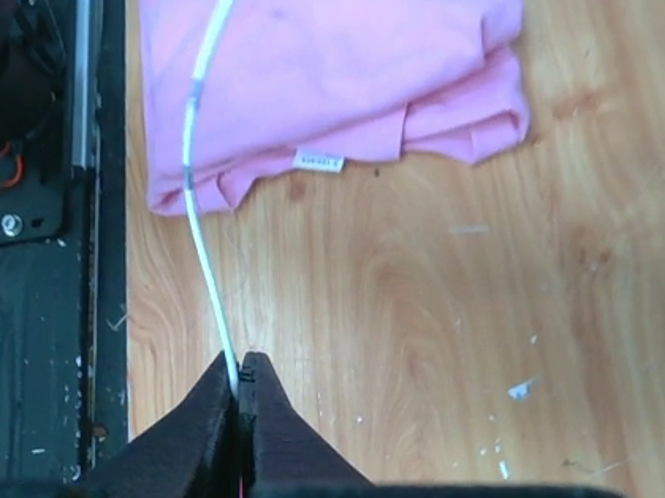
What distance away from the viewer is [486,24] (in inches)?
15.29

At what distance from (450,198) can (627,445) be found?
160mm

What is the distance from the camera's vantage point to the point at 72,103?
1.541 ft

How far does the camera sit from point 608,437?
353 millimetres

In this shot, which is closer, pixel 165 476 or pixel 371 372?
pixel 165 476

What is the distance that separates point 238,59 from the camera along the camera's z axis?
1.407 feet

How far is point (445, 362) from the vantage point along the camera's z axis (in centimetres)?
37.8

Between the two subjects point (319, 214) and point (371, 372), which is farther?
point (319, 214)

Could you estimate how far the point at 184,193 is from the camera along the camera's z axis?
16.61 inches

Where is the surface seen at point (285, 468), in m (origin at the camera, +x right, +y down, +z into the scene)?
(-0.006, 0.027, 0.082)

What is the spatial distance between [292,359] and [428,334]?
0.258 feet

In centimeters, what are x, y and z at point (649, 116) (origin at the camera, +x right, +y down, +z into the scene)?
(17.6, -7.4, 39.8)

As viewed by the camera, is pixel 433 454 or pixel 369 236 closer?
pixel 433 454

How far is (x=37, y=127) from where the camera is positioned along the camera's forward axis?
1.477 feet

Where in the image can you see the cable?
(189, 176)

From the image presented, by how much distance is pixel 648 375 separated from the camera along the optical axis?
358 mm

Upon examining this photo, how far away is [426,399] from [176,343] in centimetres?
15.2

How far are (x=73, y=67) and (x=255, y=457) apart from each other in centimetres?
45.9
